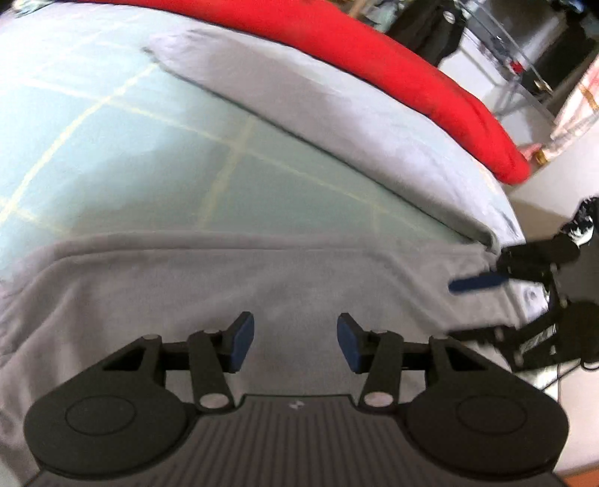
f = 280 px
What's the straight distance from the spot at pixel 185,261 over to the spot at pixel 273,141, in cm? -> ~17.5 centimeters
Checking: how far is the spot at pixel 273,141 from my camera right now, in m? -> ~0.285 meters
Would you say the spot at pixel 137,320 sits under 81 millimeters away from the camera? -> no
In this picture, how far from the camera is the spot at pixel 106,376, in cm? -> ~6.7 centimeters
